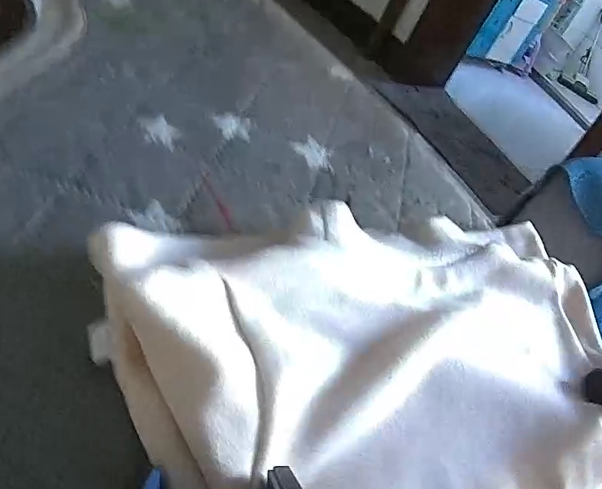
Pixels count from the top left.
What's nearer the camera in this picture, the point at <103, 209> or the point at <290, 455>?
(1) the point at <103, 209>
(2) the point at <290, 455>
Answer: (2)
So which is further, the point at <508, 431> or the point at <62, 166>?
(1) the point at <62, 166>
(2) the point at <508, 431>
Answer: (1)
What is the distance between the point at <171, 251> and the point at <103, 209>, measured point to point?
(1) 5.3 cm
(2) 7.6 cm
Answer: (1)
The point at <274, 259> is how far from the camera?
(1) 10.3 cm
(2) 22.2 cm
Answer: (2)
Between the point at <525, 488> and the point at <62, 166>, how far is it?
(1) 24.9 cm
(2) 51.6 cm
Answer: (1)
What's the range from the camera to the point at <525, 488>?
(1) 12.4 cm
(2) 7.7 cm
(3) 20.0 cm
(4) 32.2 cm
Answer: (3)
